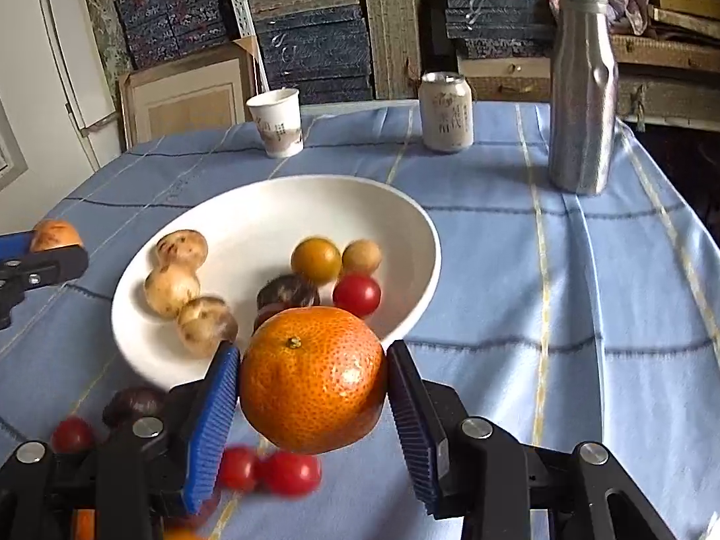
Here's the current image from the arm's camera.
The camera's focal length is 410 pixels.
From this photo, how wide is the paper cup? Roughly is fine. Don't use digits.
sixty-one millimetres
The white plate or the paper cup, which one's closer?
the white plate
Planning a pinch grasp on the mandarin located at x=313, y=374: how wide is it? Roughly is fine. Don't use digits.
forty-two millimetres
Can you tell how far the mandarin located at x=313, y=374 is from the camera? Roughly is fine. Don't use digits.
one hundred five millimetres
